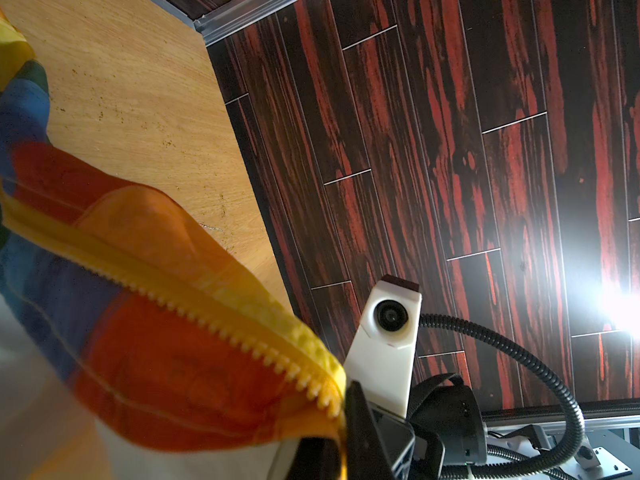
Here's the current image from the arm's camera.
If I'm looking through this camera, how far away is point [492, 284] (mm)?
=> 567 mm, roughly.
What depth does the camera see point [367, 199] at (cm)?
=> Estimated at 59.3 cm.
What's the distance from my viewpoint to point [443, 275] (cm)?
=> 58.9 cm, roughly.
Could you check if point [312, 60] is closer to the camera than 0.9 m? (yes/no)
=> Yes.
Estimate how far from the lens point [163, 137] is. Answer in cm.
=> Around 40.8 cm.
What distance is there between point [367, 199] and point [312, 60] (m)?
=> Around 0.290 m.
